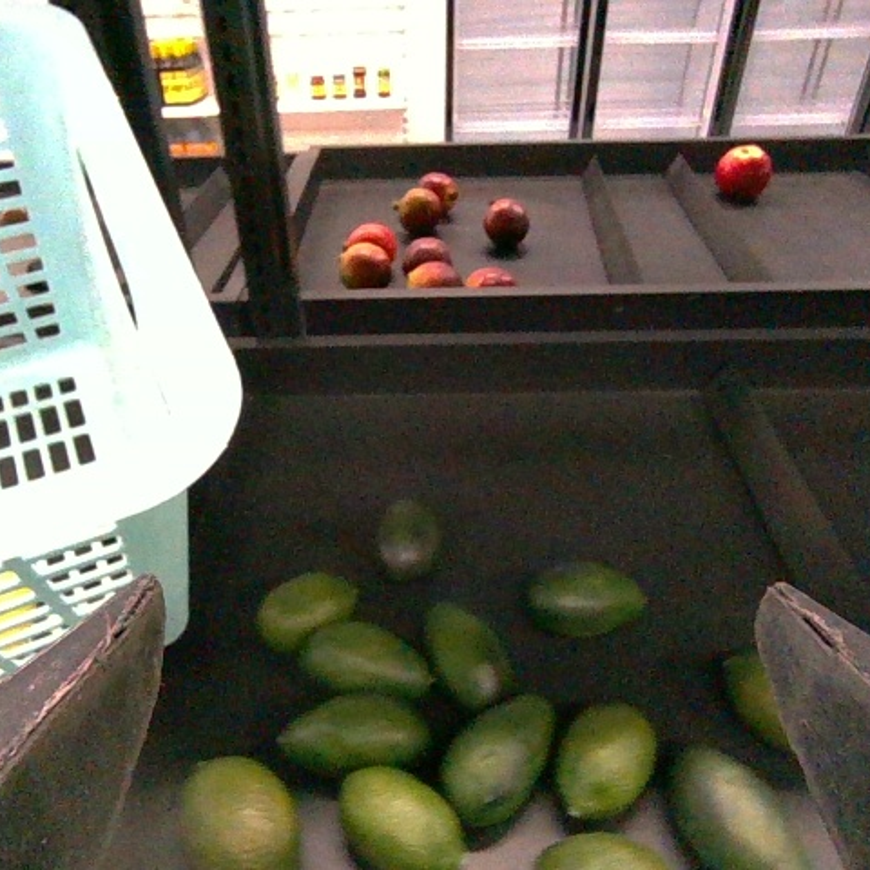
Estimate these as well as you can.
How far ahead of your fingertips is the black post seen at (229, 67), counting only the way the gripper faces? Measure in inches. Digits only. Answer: 14.6
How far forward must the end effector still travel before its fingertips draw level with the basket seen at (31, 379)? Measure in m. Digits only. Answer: 0.317
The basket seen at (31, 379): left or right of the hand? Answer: left
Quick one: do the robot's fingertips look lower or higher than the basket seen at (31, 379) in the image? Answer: lower
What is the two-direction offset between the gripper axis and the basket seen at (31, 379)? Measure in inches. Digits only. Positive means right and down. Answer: (-9.1, 4.5)
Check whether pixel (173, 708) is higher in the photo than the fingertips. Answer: no
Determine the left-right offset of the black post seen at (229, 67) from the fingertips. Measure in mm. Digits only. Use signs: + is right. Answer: -104
